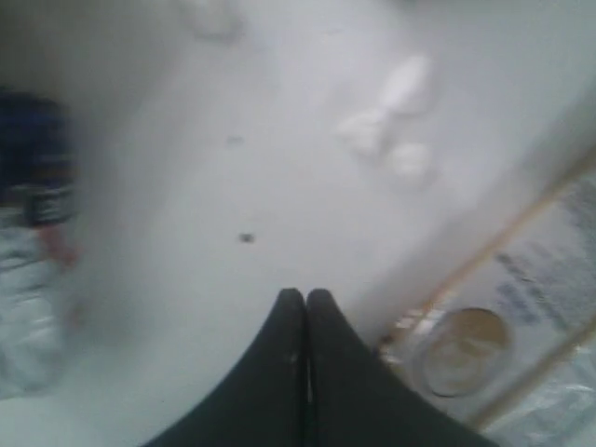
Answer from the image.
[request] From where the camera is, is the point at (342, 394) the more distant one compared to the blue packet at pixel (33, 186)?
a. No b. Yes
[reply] a.
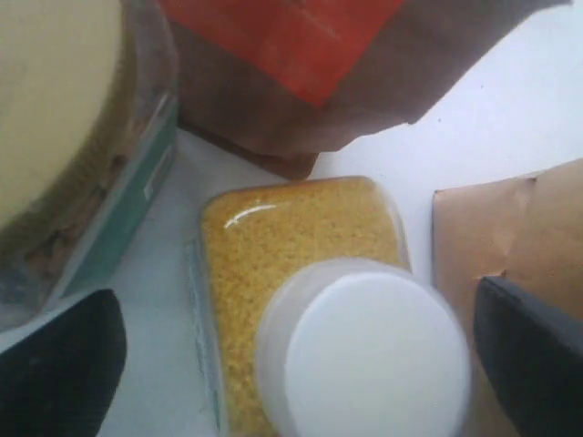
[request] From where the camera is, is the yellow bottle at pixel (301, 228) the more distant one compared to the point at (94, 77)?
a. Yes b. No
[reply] a.
